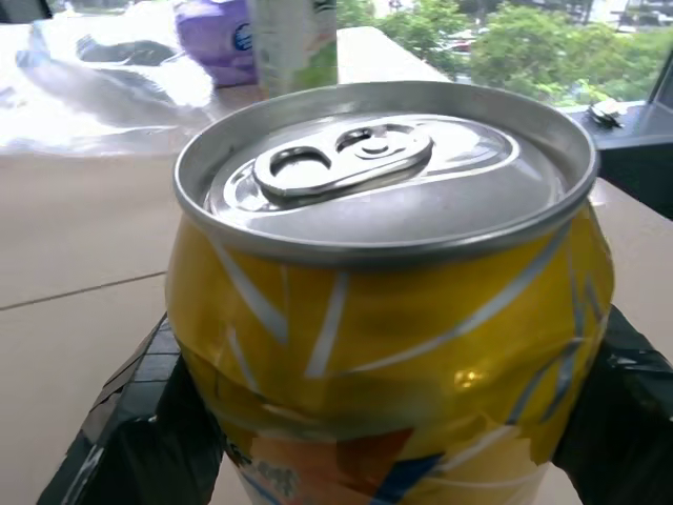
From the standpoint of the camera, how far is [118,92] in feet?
0.973

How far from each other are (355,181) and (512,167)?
0.078 feet

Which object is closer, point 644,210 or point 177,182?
point 177,182

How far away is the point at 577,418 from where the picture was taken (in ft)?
0.215

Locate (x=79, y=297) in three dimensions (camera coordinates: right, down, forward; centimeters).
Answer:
(-12.0, 2.1, 19.5)

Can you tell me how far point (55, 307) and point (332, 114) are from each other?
17.7 cm

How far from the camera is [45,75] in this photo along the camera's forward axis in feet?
1.012

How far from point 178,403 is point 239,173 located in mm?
37

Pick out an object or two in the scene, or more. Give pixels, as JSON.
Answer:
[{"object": "yellow can", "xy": [384, 285]}]

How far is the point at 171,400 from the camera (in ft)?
0.198

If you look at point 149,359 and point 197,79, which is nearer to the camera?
point 149,359

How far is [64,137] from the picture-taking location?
26.9cm

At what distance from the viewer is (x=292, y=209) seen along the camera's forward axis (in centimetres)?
6.0

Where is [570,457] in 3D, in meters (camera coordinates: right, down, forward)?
(0.039, 0.034, 0.068)

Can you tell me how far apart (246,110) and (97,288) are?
16.2cm

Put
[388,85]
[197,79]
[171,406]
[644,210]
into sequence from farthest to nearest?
[197,79] > [644,210] > [388,85] > [171,406]

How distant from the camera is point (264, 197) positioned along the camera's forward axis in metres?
0.063

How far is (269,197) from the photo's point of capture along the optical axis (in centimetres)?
6.3
